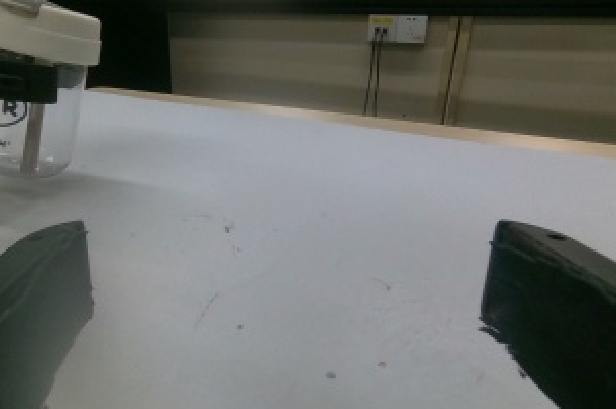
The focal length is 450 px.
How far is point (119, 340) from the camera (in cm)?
19.8
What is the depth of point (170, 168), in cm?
36.6
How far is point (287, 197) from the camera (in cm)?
31.4
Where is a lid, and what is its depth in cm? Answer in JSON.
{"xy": [13, 21], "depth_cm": 26.7}
